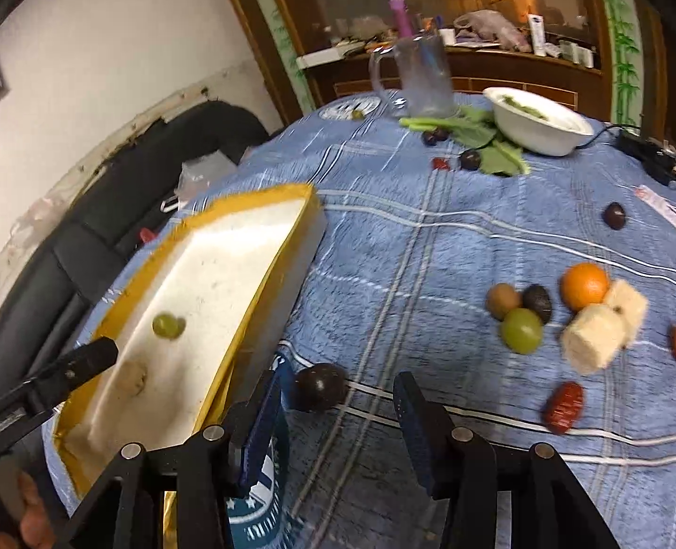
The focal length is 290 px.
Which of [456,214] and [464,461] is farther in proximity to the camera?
[456,214]

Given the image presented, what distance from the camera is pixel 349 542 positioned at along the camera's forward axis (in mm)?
93

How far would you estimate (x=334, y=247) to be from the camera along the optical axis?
0.240 m

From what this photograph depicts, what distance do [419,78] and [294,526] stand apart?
1.631ft

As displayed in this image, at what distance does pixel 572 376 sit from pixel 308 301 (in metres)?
0.184

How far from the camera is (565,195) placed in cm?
21.1

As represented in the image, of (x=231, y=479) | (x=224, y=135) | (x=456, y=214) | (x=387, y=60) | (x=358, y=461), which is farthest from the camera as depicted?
(x=224, y=135)

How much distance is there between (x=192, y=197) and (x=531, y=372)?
0.804 m

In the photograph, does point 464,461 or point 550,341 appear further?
point 550,341

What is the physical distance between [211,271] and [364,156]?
232 millimetres

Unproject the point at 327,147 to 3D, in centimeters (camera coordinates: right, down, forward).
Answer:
(-1.5, -18.8, 39.8)

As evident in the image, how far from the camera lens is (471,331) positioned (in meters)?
0.158

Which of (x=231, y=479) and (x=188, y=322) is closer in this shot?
(x=231, y=479)

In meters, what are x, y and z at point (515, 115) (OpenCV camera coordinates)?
(0.199, -0.186, 0.245)

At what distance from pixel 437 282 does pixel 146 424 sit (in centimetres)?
24.3

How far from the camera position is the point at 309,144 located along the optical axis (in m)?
0.429

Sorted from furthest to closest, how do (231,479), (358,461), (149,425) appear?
(149,425) → (358,461) → (231,479)

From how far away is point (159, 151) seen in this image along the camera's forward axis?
35.26 inches

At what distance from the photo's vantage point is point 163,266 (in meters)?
0.288

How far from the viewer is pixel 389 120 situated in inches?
17.02

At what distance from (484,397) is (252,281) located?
0.648ft

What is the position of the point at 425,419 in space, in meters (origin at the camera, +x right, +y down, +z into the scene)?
(0.028, 0.045, 0.079)

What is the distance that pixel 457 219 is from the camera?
0.220 m
